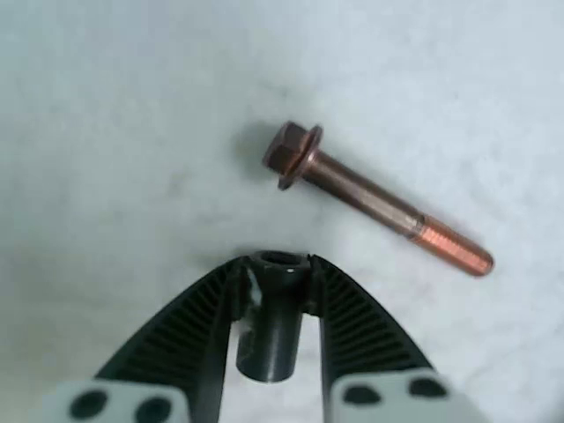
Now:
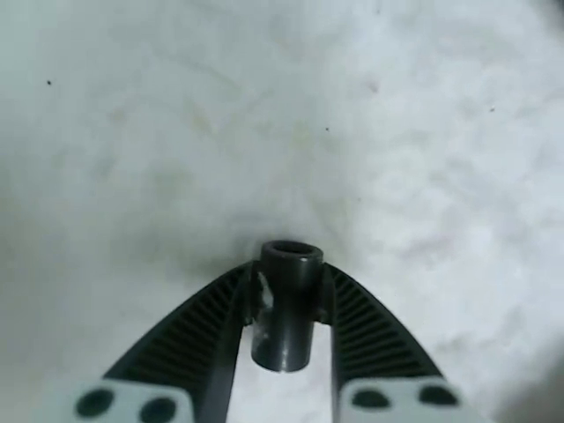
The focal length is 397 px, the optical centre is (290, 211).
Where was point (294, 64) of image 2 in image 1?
hidden
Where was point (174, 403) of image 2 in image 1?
on the gripper
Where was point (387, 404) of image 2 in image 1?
on the gripper
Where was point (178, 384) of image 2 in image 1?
on the gripper
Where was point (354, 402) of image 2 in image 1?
on the gripper
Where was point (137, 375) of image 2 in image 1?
on the gripper
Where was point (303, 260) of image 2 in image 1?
moved
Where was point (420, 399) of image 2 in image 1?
on the gripper
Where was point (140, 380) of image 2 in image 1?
on the gripper
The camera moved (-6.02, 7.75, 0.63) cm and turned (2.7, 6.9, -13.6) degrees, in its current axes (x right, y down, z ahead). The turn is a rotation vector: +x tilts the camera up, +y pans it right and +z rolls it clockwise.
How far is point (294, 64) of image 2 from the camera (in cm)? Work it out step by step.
Match in image 1: hidden, so can't triangulate
Depth by eye ≈ 10.9 cm
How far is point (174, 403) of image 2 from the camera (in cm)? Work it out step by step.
Match in image 1: it moves with the camera, so can't triangulate
Depth by eye ≈ 7.4 cm
